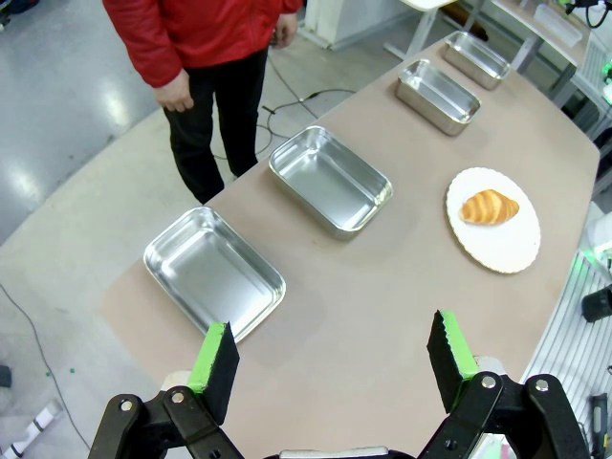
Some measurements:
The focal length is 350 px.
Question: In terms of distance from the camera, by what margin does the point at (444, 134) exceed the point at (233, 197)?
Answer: Roughly 0.125 metres farther from the camera.

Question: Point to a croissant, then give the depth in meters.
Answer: (488, 207), 0.563 metres

